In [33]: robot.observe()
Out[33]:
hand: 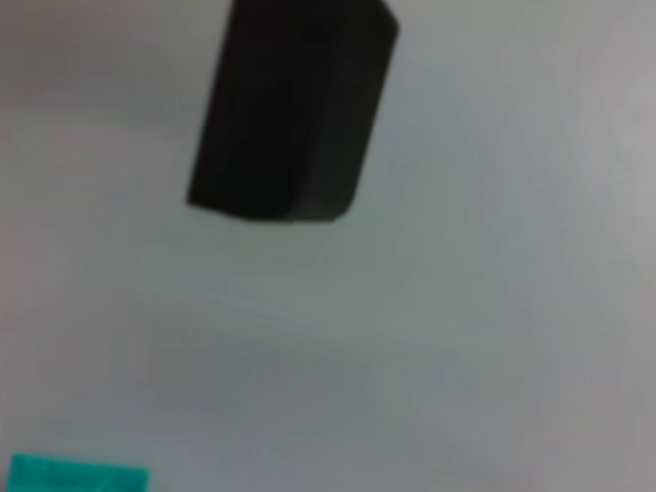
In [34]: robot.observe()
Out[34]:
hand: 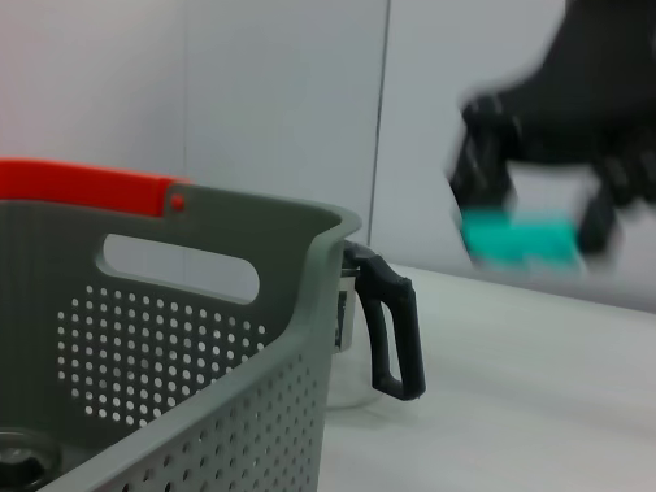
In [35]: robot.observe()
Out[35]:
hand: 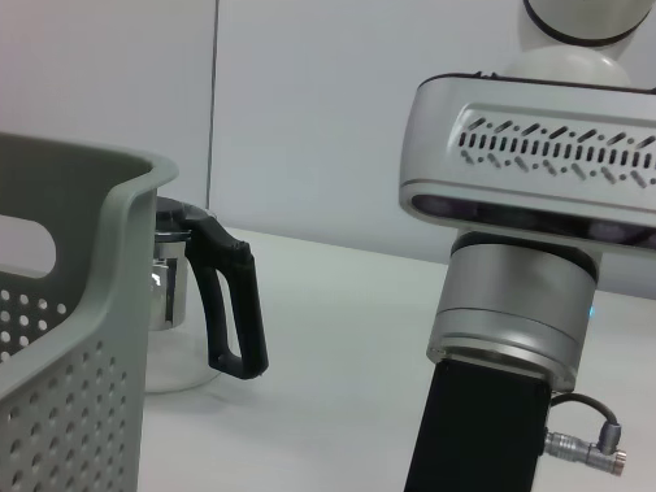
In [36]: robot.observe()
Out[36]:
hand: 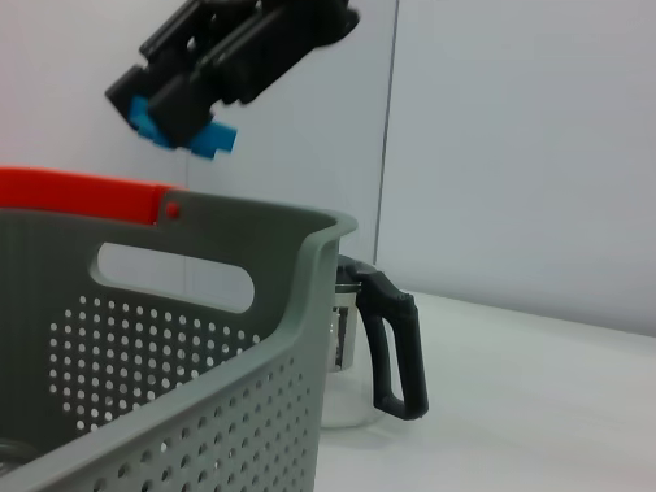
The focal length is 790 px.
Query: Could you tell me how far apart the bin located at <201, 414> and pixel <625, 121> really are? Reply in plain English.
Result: Estimated: 72.8 centimeters.
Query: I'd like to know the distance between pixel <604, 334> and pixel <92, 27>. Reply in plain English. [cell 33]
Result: Around 16.5 centimeters, point to point.
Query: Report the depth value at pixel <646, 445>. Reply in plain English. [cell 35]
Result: 52.9 centimeters or so.
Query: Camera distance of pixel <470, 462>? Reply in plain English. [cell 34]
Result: Around 54.3 centimeters.
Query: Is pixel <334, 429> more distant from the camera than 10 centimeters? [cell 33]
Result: Yes
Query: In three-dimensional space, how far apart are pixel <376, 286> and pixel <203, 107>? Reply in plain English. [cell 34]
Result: Best guess: 22.6 centimeters.
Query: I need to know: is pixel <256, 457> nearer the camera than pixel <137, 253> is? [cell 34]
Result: Yes
